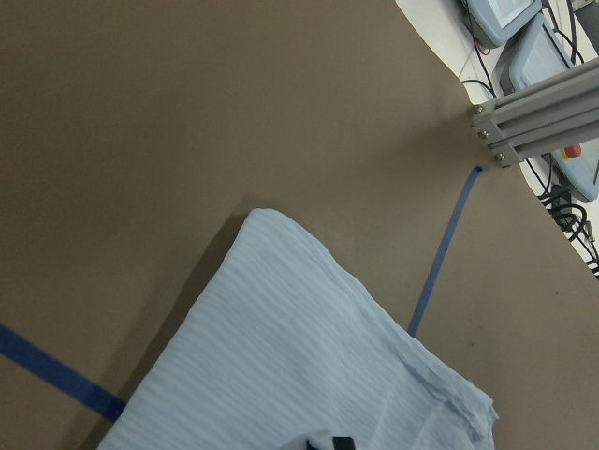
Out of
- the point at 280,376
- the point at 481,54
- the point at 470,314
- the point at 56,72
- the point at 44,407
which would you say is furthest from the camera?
the point at 481,54

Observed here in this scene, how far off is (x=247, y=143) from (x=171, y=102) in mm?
54

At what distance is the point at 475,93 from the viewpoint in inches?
26.51

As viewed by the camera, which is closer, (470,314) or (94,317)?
(94,317)

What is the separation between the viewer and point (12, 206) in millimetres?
209

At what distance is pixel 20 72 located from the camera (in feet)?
0.72

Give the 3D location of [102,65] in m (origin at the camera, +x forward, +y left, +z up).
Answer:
(0.245, 0.111, 0.092)

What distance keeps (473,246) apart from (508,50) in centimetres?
50.5

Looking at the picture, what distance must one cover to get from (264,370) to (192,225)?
0.325ft

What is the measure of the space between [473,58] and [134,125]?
1.990ft

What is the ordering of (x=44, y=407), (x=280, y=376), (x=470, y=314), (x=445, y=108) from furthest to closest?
(x=445, y=108)
(x=470, y=314)
(x=280, y=376)
(x=44, y=407)

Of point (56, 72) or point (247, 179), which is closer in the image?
point (56, 72)

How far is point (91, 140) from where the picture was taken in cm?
23.5

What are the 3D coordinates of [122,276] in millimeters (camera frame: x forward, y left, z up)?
(233, 95, -26)

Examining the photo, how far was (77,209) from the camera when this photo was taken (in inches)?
8.89

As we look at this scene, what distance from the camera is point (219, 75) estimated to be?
289 mm

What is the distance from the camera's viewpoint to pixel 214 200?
0.27 m

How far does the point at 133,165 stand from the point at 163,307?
8.2 centimetres

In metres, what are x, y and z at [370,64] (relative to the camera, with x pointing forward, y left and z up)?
(0.378, -0.061, 0.142)

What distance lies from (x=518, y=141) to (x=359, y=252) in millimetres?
223

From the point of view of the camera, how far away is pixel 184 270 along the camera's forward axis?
0.831 ft

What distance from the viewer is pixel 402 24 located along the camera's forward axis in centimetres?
41.4

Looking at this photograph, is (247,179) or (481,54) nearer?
(247,179)
